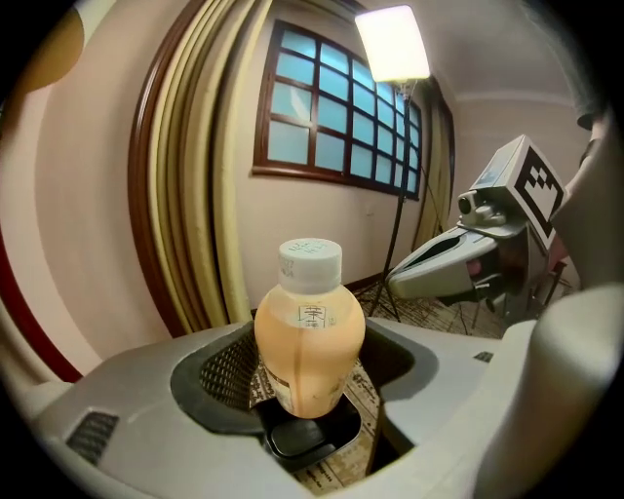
How distant is the spot at (388,349) from the pale orange bottle located at (309,341)? No need to be exact. Spell it out.
four centimetres
How distant is the spot at (213,254) from the spot at (208,259)? No need to be exact. Spell it out.
two centimetres
How distant is the spot at (335,202) from the spot at (321,366)? No need to be exact. Spell it out.
ninety-four centimetres
How distant is the spot at (252,275) from the spot at (288,235)? No need to be exact. Spell it out.
thirty-one centimetres
Guess how far the spot at (288,235) is from the lens. No need to be exact. Spell it out.
eighty-four centimetres
Can you see whether the pale orange bottle located at (309,341) or the spot at (208,259) is farther from the camera?
the spot at (208,259)
